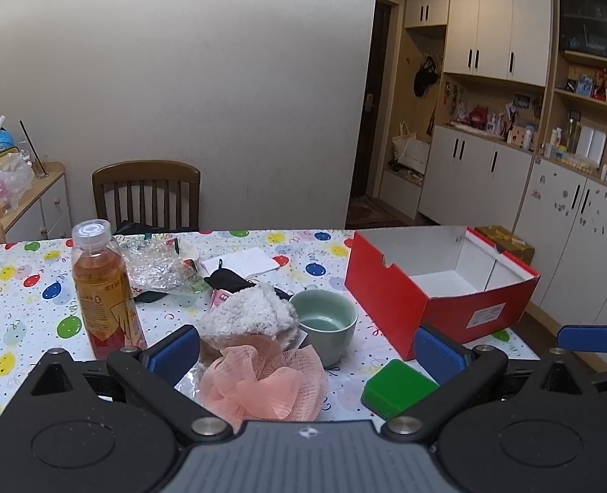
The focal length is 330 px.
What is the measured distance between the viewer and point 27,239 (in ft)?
2.367

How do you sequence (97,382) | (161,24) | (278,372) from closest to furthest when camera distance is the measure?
(97,382), (278,372), (161,24)

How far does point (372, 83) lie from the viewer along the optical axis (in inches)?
119.34

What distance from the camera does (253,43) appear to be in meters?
1.147

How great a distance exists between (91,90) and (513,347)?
1.490 m

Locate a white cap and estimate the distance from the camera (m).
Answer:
(92, 233), 0.293 m

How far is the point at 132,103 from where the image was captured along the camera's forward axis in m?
1.081

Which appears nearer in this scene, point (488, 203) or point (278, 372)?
point (278, 372)

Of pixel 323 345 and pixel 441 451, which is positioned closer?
pixel 441 451

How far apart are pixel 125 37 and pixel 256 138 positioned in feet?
2.310

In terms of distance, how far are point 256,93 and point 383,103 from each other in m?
2.260

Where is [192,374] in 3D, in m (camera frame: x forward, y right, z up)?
(0.342, -0.124, -0.143)

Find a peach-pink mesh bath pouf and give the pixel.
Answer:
(266,386)

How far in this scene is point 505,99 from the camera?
2.159 meters

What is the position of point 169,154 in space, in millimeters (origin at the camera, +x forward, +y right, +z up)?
(1231, -536, 371)

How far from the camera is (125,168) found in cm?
115.1

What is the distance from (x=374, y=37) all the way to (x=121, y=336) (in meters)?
3.417

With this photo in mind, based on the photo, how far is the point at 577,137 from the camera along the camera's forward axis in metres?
1.591

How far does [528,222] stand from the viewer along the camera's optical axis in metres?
1.824
